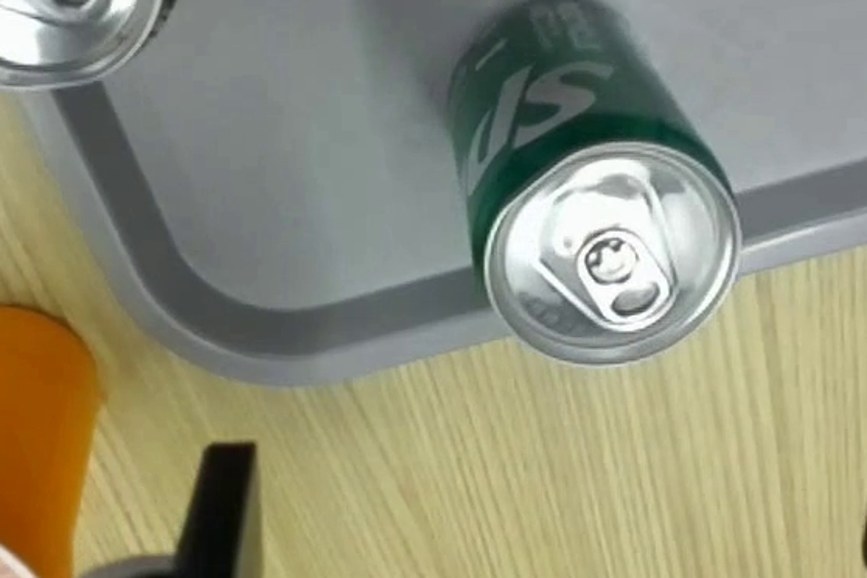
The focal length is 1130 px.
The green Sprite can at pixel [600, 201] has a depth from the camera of 0.234 m.
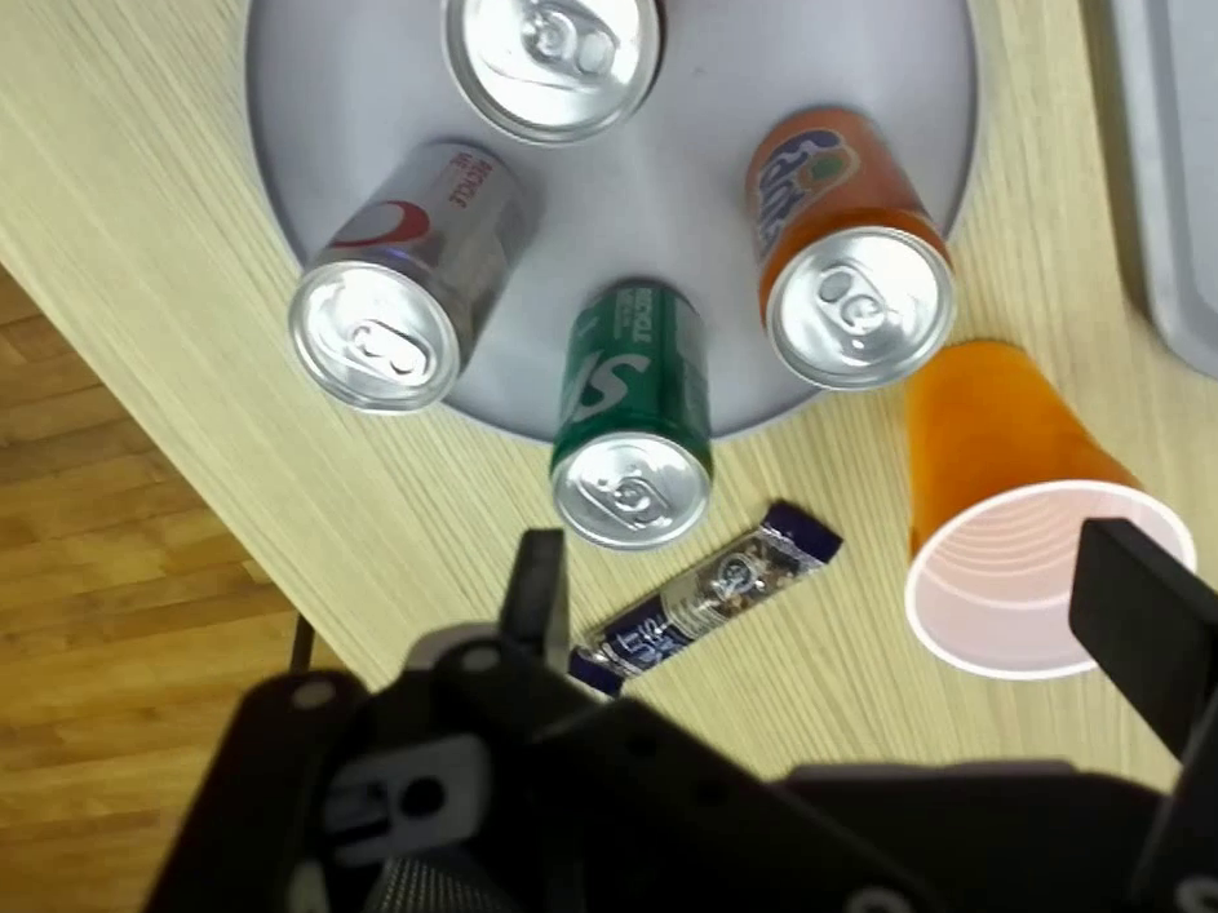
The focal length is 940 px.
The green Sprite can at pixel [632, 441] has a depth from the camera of 0.306 m.
